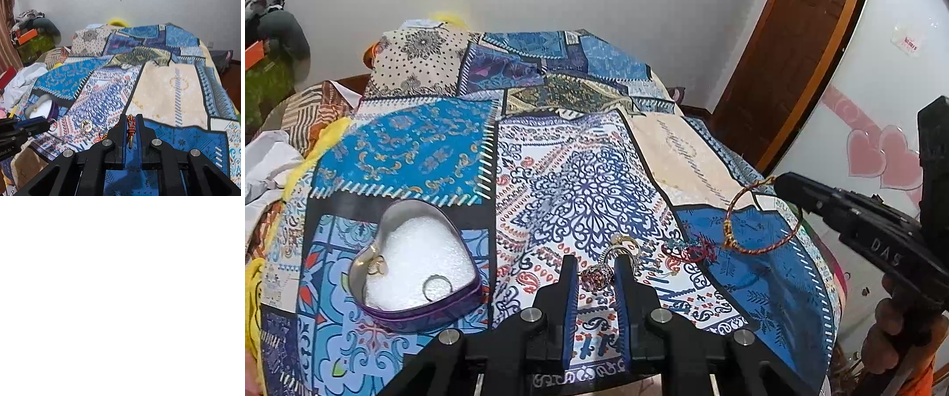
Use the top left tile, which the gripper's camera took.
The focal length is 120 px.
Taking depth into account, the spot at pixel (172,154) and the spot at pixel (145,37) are 29.9 inches apart.
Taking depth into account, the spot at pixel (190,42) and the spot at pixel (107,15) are 44.6 inches apart.
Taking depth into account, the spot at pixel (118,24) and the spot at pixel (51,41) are 40.7 inches apart.
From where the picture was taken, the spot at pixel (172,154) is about 2.6 inches away.
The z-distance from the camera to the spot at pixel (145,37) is 27.4 inches.
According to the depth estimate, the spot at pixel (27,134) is 5.3 inches from the camera.
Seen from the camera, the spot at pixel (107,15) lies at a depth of 49.9 inches.
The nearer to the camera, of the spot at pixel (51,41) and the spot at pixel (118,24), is the spot at pixel (118,24).
